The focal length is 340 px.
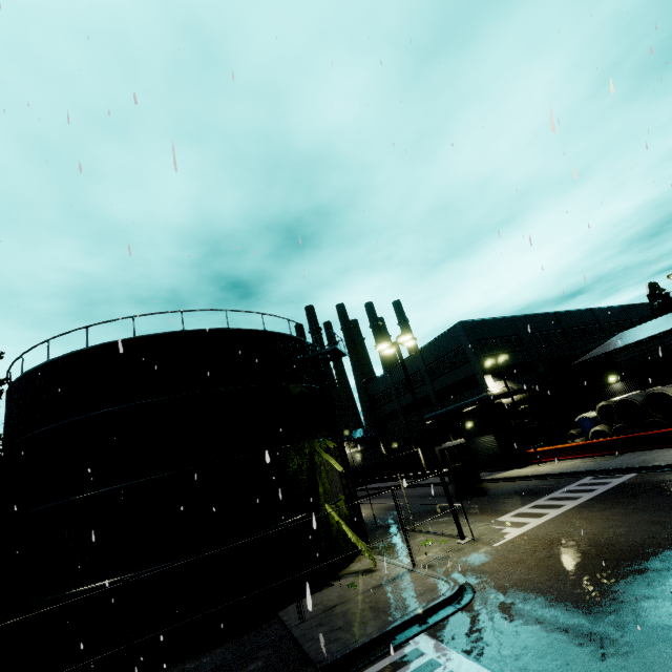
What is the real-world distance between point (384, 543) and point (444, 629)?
10.1 metres

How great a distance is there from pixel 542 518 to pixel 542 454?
53.5ft

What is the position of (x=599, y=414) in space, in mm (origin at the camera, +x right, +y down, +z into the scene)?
(22286, 6628, 28469)

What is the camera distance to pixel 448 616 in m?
9.71

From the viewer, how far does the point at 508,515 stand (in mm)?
18000

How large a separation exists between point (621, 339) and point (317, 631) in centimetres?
4054

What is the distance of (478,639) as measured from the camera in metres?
8.35

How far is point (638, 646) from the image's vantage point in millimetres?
6762

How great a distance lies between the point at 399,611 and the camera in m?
10.3

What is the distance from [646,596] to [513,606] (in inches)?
122

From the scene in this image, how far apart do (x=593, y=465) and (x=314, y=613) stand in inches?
840

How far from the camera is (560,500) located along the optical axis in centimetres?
1806

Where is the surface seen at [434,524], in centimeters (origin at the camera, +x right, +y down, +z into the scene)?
(578, 1110, 1978)

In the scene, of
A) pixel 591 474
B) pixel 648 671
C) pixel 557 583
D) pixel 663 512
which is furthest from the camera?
pixel 591 474

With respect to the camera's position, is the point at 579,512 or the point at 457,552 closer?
the point at 457,552

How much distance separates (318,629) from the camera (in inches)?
416

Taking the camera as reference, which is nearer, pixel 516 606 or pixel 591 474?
pixel 516 606

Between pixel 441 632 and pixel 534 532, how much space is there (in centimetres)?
779

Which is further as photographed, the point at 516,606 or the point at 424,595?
the point at 424,595

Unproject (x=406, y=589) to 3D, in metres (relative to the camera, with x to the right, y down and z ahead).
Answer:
(2.46, 8.81, 11.67)

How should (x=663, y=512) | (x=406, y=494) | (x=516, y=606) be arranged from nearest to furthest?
(x=516, y=606) → (x=663, y=512) → (x=406, y=494)

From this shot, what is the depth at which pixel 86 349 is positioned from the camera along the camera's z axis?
15023 millimetres

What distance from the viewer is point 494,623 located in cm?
886
